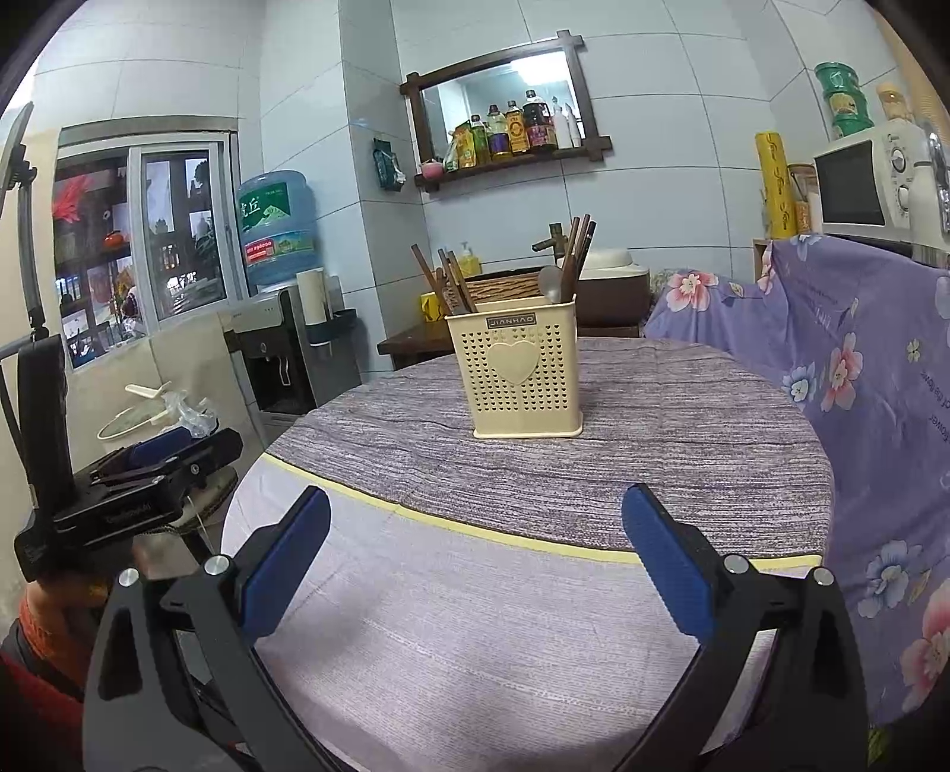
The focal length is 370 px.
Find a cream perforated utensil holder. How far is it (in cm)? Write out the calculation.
Position in the image: (516, 350)
Opposite edges: (461, 373), (577, 365)
Apparent span = √((577 − 461)² + (373 − 365)²) = 116 px
True span ≈ 13.2 cm
Distance = focal length × true span / apparent span = 370 × 13.2 / 116 = 42.1 cm
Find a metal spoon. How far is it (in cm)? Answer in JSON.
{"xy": [549, 279], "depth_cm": 40.6}
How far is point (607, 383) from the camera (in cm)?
53.6
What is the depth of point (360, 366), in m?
1.316
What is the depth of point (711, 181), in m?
0.953
